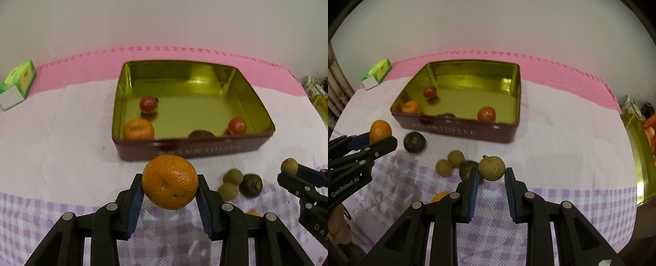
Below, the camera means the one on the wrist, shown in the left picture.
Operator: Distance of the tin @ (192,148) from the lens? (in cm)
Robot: 18.4
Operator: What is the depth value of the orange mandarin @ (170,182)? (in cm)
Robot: 9.4
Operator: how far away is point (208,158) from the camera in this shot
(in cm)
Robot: 21.0
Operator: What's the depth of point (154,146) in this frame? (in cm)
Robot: 17.4
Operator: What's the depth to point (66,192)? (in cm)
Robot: 16.4
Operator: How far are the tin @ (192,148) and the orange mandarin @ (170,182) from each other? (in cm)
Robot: 9.7
